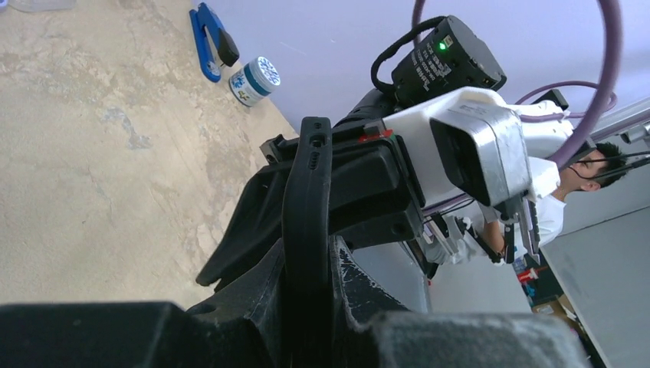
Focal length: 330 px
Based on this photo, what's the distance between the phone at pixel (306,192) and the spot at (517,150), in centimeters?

10.9cm

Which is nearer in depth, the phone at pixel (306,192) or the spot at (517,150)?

The phone at pixel (306,192)

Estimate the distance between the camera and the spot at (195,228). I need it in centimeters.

38.7cm

